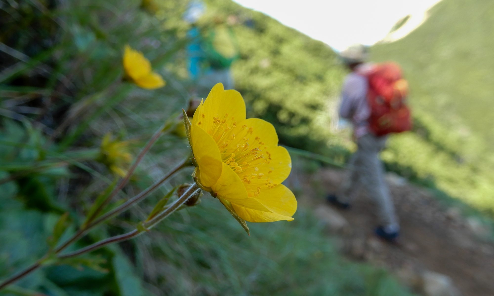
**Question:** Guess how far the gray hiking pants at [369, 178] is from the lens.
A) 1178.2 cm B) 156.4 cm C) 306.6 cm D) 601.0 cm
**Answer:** C) 306.6 cm

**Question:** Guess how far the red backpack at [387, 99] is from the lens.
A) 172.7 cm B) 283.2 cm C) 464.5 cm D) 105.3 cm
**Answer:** B) 283.2 cm

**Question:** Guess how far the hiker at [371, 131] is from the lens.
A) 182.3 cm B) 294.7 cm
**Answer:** B) 294.7 cm

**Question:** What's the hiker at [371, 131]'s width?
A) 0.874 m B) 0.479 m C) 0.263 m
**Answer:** B) 0.479 m

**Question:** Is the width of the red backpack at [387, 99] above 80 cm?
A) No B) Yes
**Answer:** A) No

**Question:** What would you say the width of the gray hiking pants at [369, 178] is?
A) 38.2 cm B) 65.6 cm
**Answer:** A) 38.2 cm

